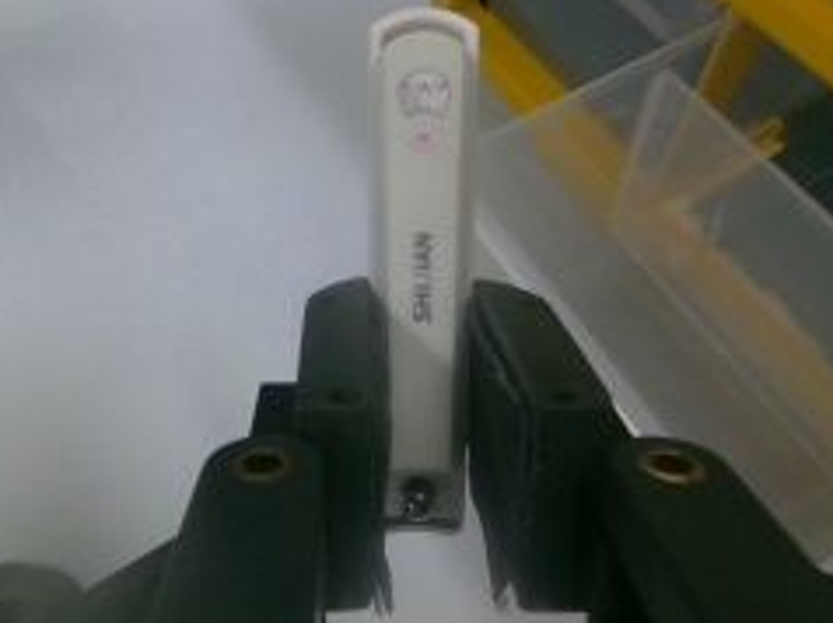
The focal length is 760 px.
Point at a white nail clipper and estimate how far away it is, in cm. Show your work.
Position in the image: (421, 40)
Edges: (376, 267), (467, 267)
Apparent size = 467 − 376 = 91 px
Actual size ≈ 1.0 cm
Depth = focal length × actual size / apparent size = 760 × 1.0 / 91 = 8.4 cm
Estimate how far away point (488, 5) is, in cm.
32.3
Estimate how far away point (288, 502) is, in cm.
6.4
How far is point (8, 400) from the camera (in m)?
0.27
